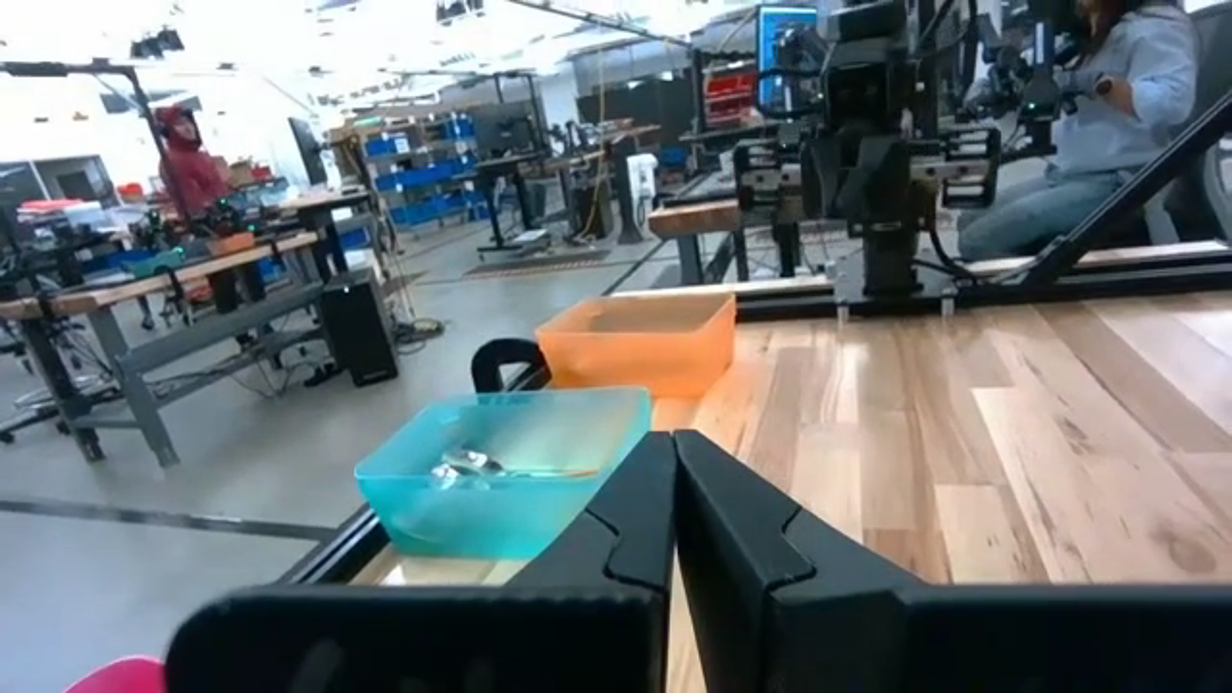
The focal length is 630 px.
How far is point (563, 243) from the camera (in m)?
5.858
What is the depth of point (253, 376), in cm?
406.1
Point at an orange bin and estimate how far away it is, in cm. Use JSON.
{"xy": [651, 343], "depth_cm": 57.7}
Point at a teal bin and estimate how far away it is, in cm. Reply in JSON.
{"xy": [559, 434], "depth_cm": 49.0}
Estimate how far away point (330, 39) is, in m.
4.812
